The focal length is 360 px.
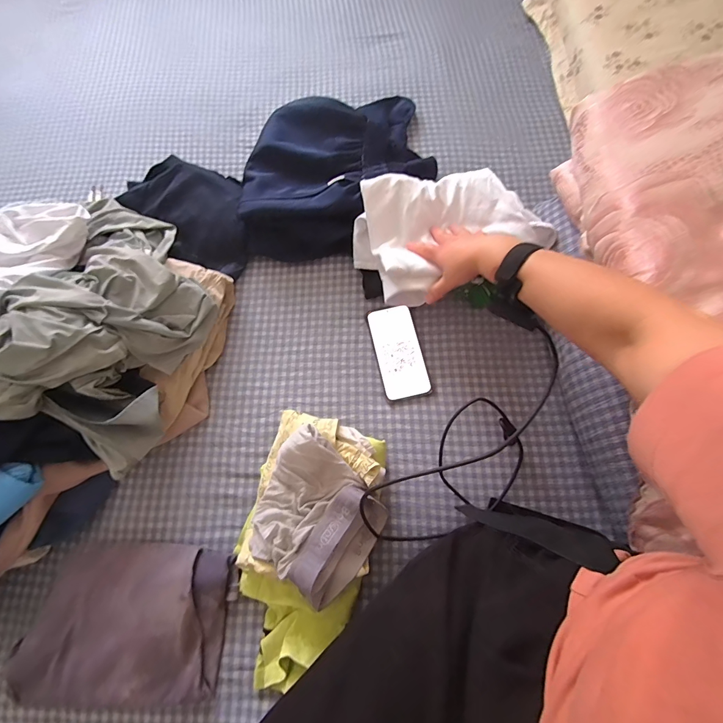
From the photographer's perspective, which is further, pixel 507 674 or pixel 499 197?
pixel 499 197

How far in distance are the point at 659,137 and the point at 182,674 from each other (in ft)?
2.873

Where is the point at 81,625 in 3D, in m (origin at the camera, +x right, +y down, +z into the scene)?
(-0.359, 0.340, 0.456)

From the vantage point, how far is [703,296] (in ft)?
1.242

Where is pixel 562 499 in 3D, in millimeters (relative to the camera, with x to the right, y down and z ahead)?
(286, 198, 517)

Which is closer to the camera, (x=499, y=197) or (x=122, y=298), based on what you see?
(x=122, y=298)

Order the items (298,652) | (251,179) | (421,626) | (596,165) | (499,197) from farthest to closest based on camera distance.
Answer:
(251,179)
(499,197)
(596,165)
(298,652)
(421,626)

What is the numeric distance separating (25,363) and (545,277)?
60.0 cm

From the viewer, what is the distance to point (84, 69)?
85.5cm

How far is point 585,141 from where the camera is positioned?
0.496 metres

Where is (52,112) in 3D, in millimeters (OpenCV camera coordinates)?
(-698, -563, 821)

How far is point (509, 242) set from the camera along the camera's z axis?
1.418 feet

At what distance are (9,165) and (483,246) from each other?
99.7cm

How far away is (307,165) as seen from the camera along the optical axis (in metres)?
0.667

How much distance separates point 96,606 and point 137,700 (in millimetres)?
128

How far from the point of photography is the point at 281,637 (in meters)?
0.456

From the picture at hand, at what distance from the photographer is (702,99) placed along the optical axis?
1.419 feet

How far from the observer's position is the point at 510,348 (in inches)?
23.60

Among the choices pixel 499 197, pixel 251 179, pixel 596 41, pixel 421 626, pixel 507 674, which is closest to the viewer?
pixel 507 674

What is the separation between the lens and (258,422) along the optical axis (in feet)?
1.876

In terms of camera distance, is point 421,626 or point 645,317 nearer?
point 645,317

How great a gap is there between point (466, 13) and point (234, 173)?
28.59 inches

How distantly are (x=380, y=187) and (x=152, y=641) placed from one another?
699mm
